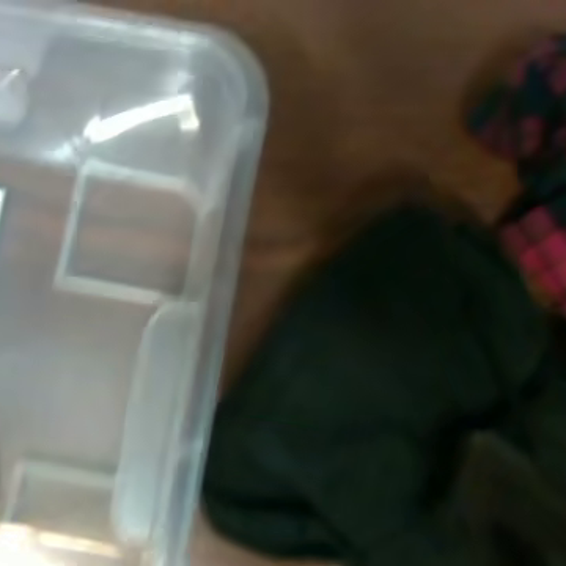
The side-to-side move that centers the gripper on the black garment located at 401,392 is 8.7 cm right.
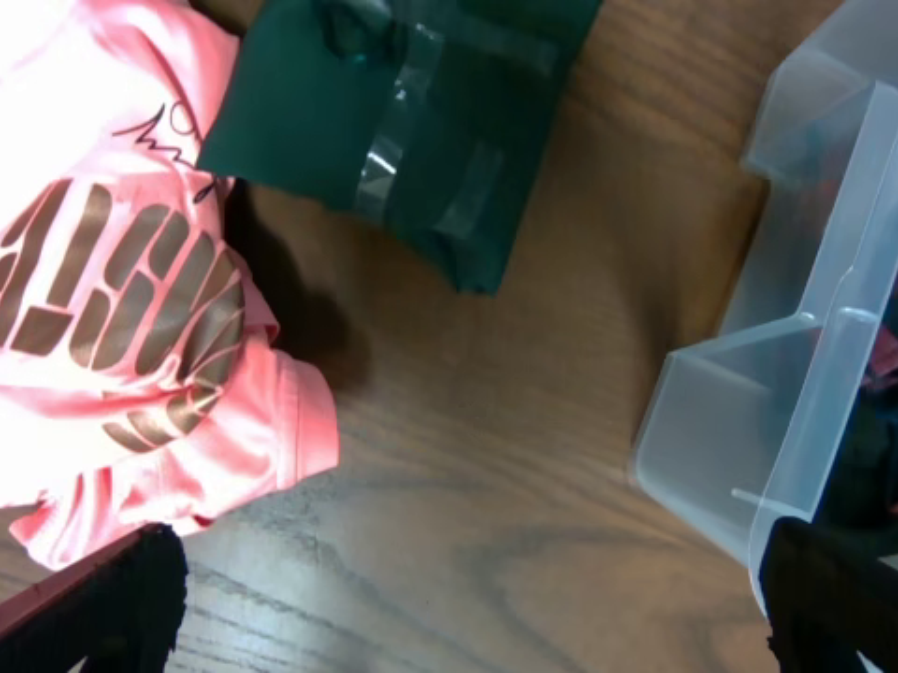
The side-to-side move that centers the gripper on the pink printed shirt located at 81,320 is 12.9 cm left.
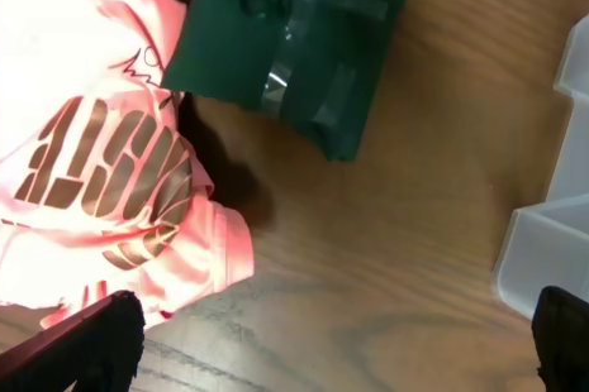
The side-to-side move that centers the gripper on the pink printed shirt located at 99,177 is 12.3 cm left.
